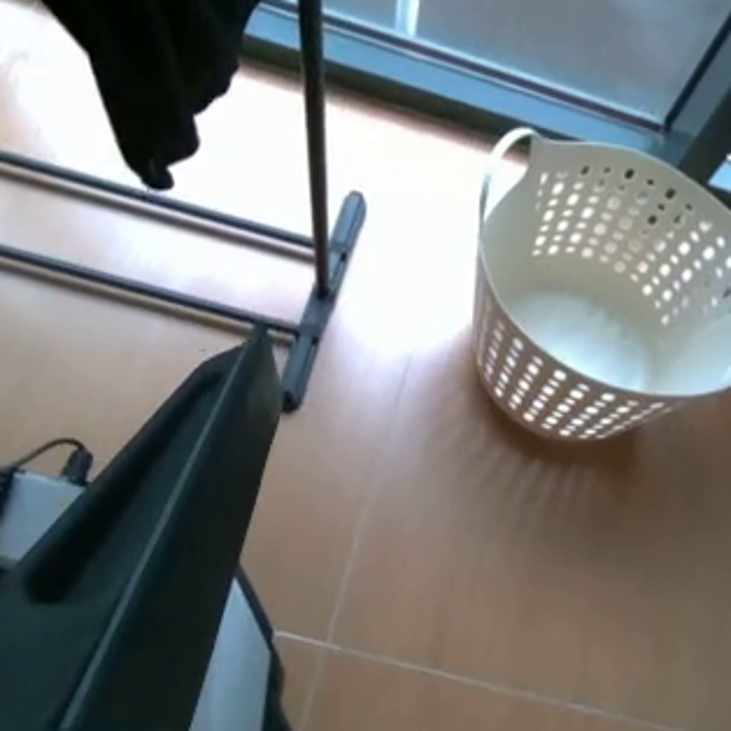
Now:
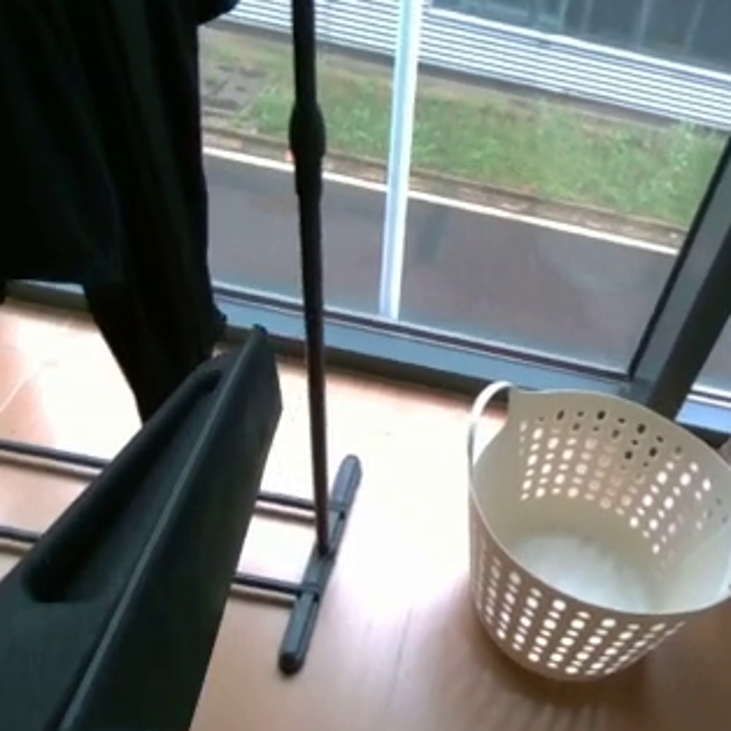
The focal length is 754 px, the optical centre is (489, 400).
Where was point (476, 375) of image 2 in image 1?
[497, 112]
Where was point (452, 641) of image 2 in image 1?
[450, 391]
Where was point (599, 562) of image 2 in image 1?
[605, 326]
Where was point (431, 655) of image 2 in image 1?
[429, 402]
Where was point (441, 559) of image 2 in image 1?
[444, 307]
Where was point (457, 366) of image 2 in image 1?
[477, 99]
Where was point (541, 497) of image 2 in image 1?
[553, 254]
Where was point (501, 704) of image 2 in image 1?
[493, 455]
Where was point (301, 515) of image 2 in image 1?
[300, 253]
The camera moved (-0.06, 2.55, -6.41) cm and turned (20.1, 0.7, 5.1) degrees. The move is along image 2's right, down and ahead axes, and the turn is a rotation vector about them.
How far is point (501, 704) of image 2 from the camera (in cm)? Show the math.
Same point in image 1: (493, 455)
Lens distortion: small
Without the rotation = (493, 455) rotated by (-20.1, -0.7, -5.1) degrees = (502, 739)
Disparity in y = 739 - 704 = 35 px
Pixels from centre = 739 - 400 = 339 px
Depth = (focal length × move down - pixels from centre × move ahead) / disparity = (754 × 2.55 - 339 × (-6.41)) / 35 = (1922.7 - (-2172.99)) / 35 = 4095.69 / 35 = 117.0 cm
